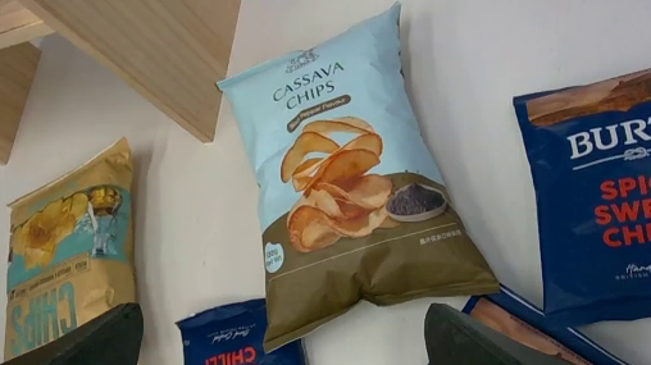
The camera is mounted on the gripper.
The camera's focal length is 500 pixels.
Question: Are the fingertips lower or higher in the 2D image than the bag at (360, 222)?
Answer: lower

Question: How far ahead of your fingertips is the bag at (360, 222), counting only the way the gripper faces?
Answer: 7.0 in

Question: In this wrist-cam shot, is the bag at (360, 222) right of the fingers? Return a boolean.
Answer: true

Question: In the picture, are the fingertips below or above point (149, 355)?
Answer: above

